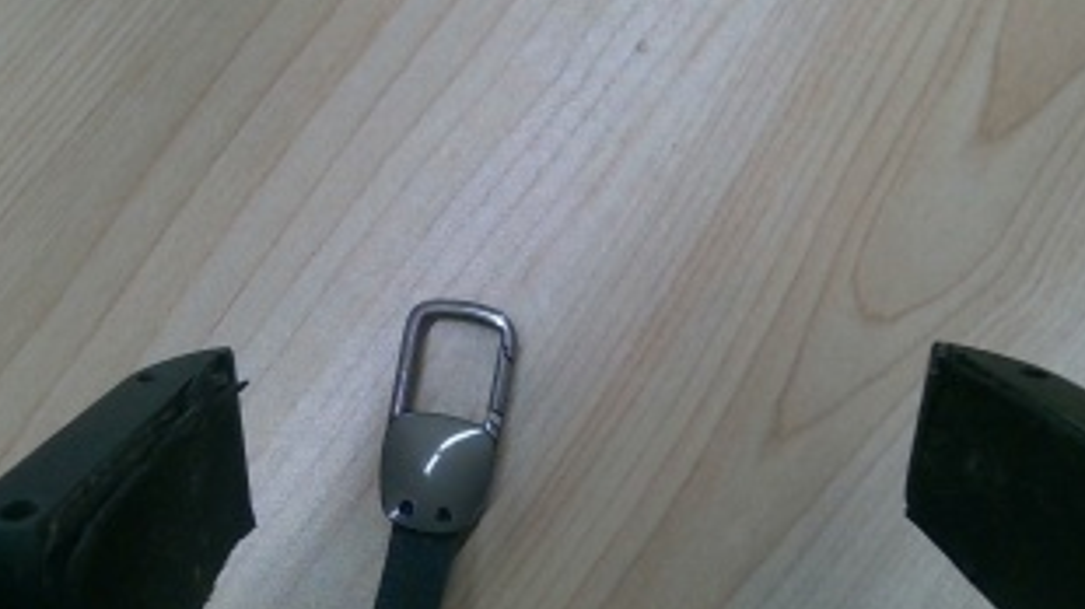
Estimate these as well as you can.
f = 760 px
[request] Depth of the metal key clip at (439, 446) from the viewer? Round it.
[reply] 14 cm
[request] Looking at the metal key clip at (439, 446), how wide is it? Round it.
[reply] 2 cm
